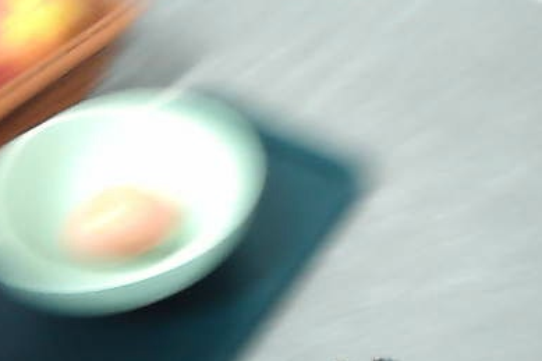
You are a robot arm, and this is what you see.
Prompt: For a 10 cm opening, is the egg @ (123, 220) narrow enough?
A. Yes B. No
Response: A. Yes

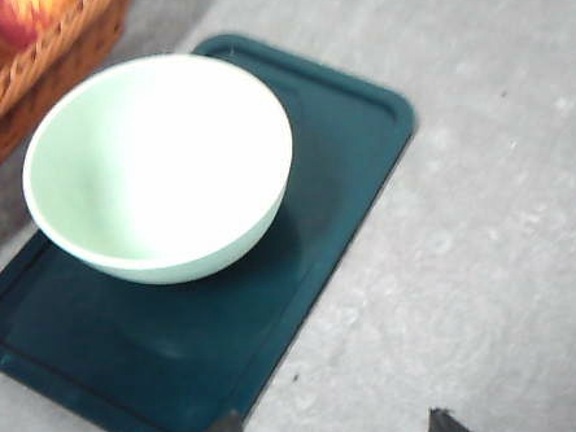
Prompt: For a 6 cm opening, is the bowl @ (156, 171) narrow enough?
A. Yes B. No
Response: B. No

